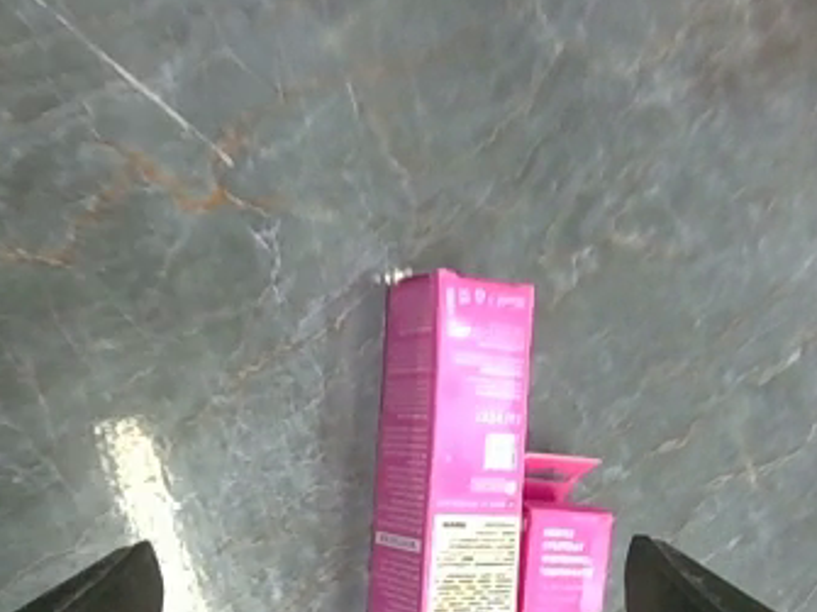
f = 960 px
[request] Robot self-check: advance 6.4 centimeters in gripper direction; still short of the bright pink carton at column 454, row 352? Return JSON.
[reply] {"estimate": true}
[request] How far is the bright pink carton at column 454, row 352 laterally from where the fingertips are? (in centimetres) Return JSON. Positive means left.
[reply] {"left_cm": -1.8}
